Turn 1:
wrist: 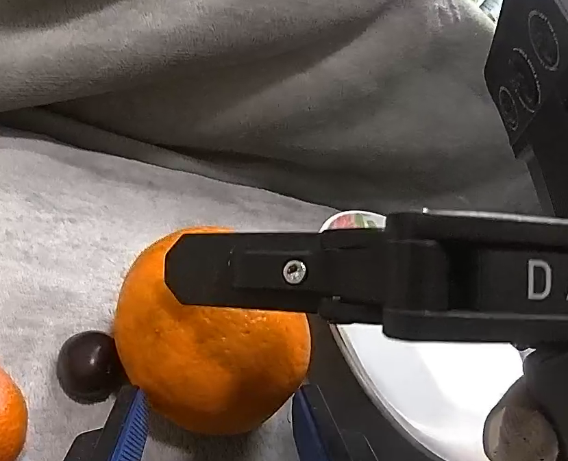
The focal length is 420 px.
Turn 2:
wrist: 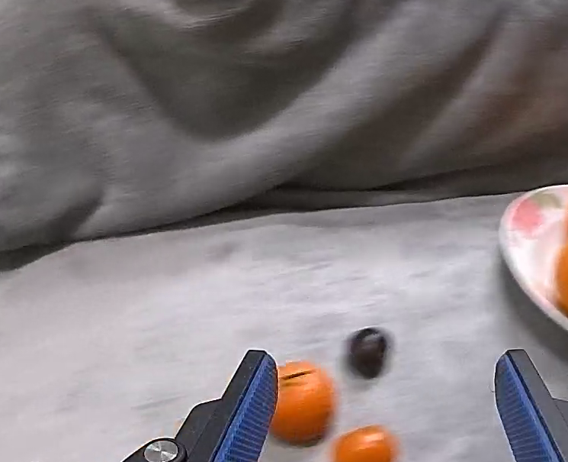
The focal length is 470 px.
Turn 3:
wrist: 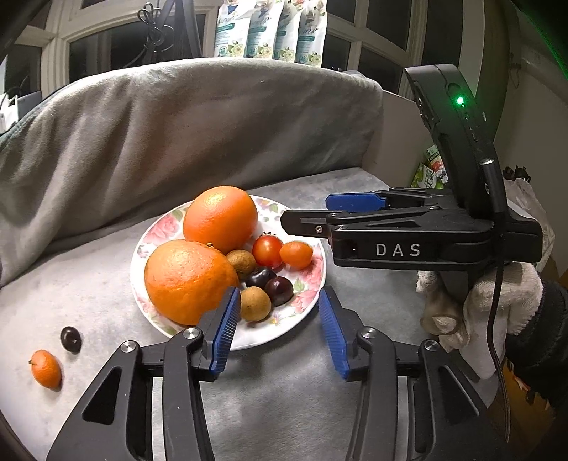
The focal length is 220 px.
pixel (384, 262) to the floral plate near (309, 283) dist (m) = 0.093
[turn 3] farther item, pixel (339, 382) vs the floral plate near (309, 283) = floral plate near (309, 283)
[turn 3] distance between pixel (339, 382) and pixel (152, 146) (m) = 0.290
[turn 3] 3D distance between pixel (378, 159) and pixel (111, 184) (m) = 0.537
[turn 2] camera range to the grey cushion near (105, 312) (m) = 0.278
